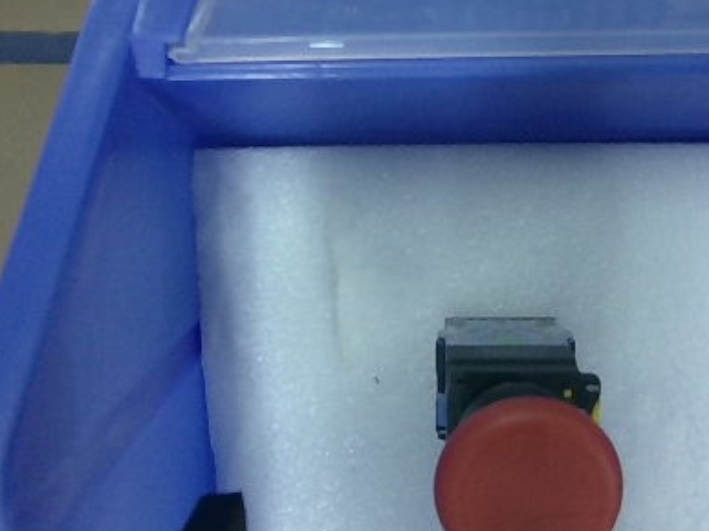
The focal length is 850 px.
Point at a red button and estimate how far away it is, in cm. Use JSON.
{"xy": [528, 487], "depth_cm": 17.0}
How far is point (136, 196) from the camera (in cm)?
20.0
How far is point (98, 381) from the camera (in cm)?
18.2
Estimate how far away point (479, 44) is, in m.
0.200
